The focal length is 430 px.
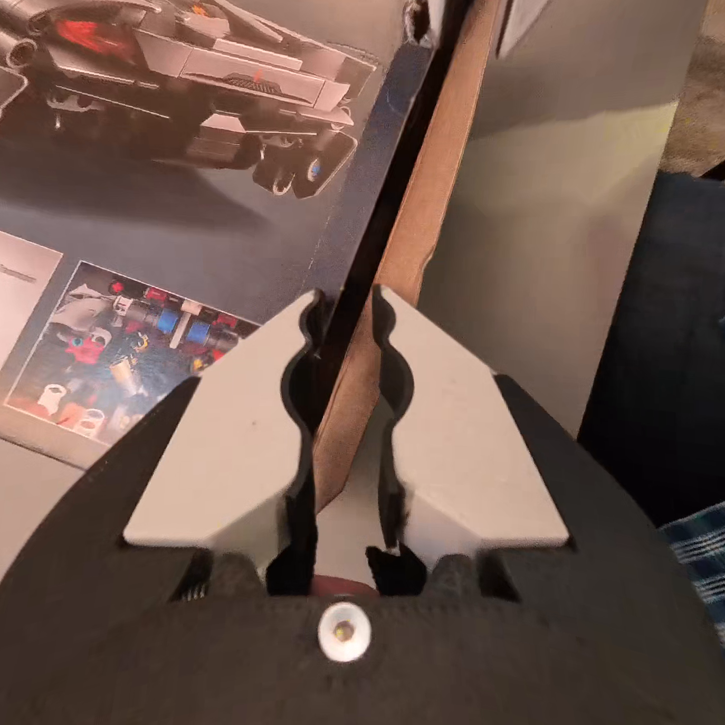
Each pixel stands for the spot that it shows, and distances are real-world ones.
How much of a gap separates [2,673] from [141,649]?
0.057ft

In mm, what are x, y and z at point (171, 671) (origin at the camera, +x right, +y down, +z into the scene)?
(-21, 33, 48)

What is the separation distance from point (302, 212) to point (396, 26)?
0.308 ft

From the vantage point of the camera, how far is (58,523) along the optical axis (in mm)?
65

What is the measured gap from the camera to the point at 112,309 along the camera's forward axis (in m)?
0.158

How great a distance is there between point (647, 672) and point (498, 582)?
0.058 feet

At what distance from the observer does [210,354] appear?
157 millimetres

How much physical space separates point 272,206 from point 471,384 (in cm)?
11.5

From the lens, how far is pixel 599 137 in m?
0.247

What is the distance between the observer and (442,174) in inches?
6.27

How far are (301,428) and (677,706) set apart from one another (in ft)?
0.202

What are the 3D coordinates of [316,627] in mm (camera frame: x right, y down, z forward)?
(-6, 31, 52)

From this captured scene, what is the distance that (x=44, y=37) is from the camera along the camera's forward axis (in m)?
0.170

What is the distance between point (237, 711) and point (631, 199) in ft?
0.949

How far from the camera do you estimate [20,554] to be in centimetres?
6.1

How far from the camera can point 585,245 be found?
9.41 inches

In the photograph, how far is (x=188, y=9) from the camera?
17.3cm

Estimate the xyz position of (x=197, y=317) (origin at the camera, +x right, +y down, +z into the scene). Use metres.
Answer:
(-0.063, -0.018, 0.158)
